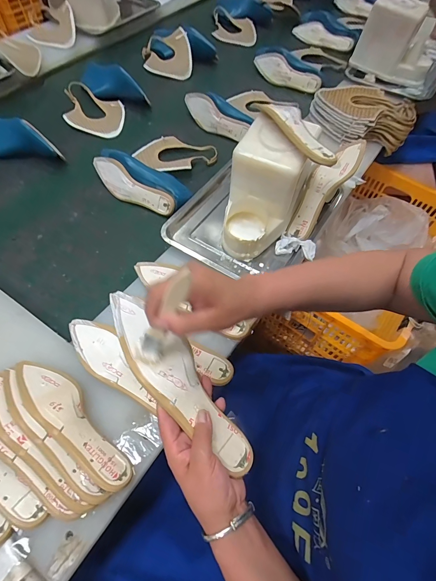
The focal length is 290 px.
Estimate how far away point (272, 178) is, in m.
0.51
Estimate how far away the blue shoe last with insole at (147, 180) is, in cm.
75.3
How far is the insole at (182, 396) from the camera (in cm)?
35.6
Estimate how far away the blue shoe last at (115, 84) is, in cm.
94.7
